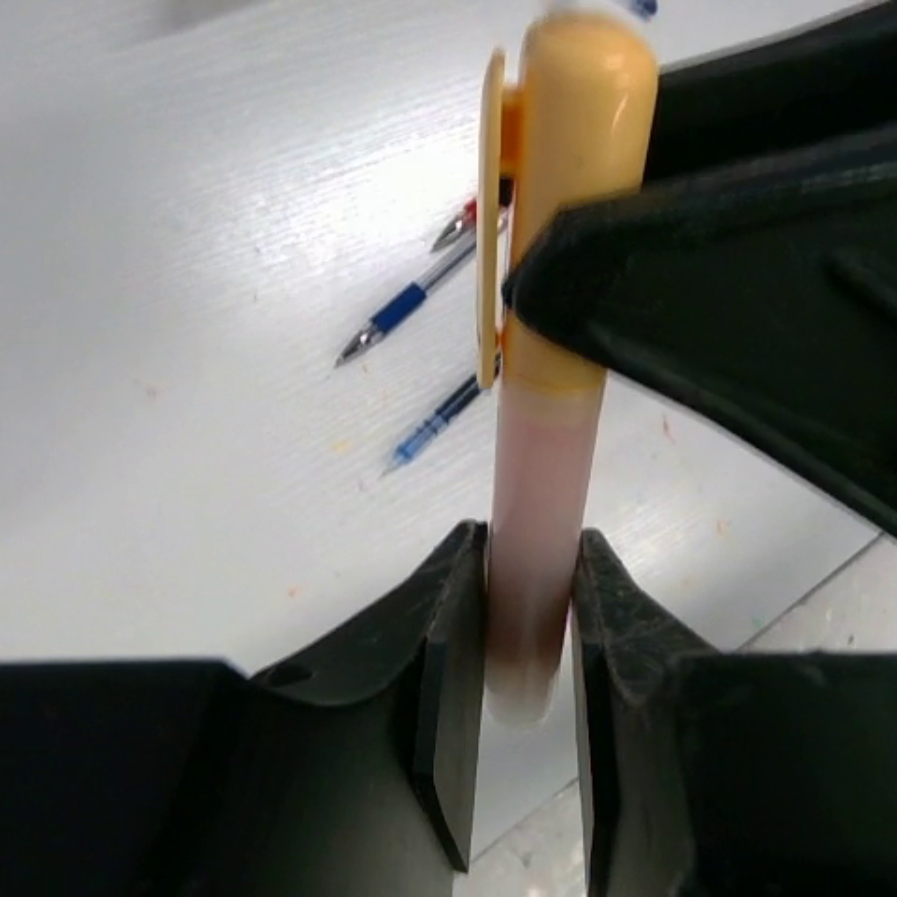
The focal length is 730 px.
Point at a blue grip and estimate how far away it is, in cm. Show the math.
Pixel: (410, 298)
Endpoints: (378, 327), (421, 288)
Span in pixels = sqrt((421 - 378)^2 + (327 - 288)^2) = 58 px
Physical span ≈ 2.8 cm
Depth = focal length * physical span / span in pixels = 730 * 2.8 / 58 = 35.2 cm
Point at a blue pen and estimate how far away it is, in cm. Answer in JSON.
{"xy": [413, 443], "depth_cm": 35.4}
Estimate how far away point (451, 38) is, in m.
0.370
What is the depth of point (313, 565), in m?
0.337
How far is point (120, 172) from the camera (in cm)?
30.9
